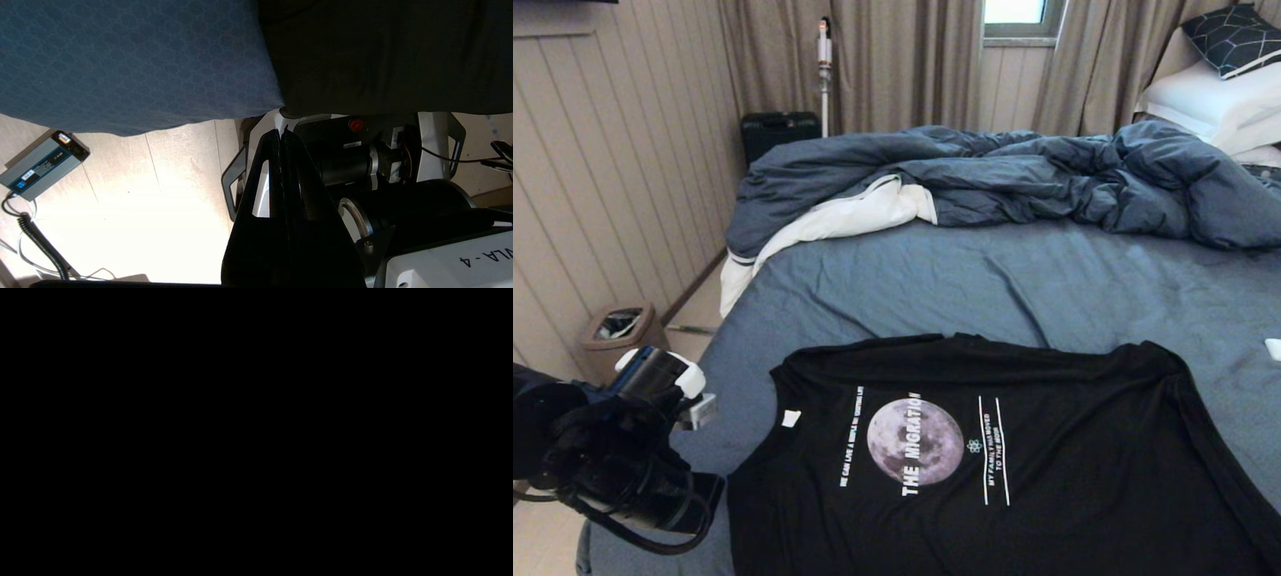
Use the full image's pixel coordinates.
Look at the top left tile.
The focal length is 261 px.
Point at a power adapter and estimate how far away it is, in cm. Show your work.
Pixel: (44, 166)
Endpoints: (31, 149), (56, 182)
Size in the image = sqrt((56 - 31)**2 + (182 - 149)**2) = 41 px
True size ~ 10.9 cm
Depth = focal length * true size / size in the image = 261 * 10.9 / 41 = 69.4 cm
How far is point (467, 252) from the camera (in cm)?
28.8
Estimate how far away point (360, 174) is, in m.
0.622
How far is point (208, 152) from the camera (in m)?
0.784
